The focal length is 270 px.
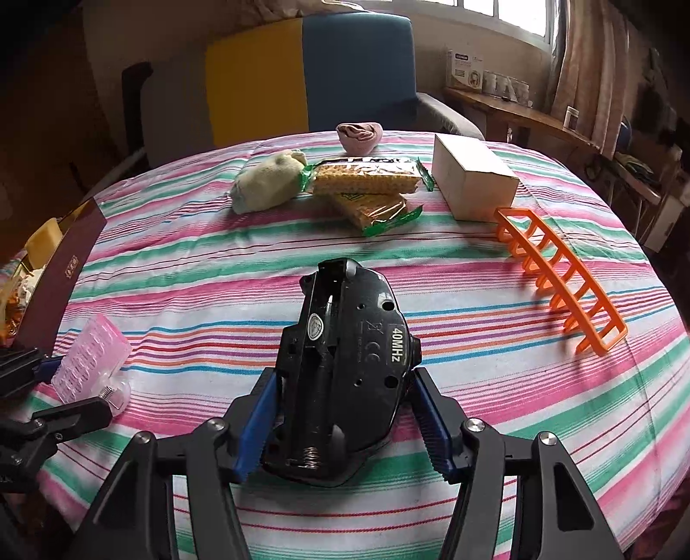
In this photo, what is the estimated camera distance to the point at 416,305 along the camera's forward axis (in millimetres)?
153

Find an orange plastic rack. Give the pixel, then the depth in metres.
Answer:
[560,284], 0.127 metres

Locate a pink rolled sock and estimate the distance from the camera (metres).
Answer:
(360, 133), 0.261 metres

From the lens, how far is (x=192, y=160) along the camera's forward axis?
364 millimetres

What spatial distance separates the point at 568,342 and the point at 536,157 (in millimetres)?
390

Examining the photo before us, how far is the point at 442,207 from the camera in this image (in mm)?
219

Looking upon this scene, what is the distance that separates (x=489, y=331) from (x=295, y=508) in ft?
0.450

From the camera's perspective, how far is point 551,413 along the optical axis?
10.1 cm

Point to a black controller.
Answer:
[345, 370]

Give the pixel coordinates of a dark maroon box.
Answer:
(64, 267)

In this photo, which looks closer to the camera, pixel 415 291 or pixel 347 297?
pixel 347 297

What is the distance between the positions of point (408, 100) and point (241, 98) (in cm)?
58.1

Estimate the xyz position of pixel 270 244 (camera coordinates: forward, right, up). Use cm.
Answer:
(19.7, -5.7, 4.5)

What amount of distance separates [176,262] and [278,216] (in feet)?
0.331

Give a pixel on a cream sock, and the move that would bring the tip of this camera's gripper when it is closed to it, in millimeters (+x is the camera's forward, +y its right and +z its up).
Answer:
(268,181), offset (77, -67, 142)

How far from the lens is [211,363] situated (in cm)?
13.4

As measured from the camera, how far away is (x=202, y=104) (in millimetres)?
673

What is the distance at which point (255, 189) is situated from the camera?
0.208 metres

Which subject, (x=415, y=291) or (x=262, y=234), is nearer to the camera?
(x=415, y=291)

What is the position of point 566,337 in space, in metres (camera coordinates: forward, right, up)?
(0.128, 0.147, -0.023)

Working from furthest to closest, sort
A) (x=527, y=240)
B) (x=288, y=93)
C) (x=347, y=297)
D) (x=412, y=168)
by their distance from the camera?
1. (x=288, y=93)
2. (x=412, y=168)
3. (x=527, y=240)
4. (x=347, y=297)

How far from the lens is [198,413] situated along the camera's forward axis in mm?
115

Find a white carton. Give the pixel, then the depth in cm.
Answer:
[469,181], 17.5 cm
